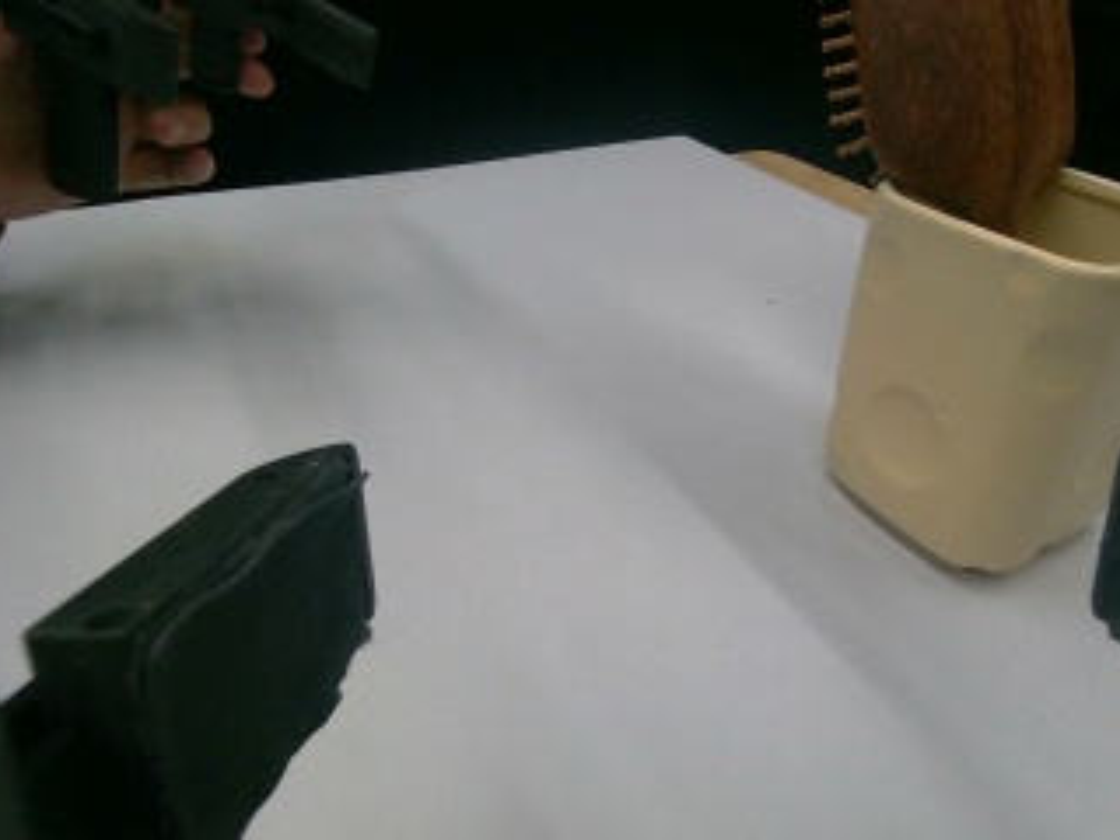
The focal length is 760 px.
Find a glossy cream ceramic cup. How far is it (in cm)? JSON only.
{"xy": [1016, 337], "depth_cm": 19.7}
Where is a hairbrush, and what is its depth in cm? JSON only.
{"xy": [950, 75], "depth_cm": 20.9}
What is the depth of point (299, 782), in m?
0.181
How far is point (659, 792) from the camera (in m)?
0.183
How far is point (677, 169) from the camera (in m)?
0.590
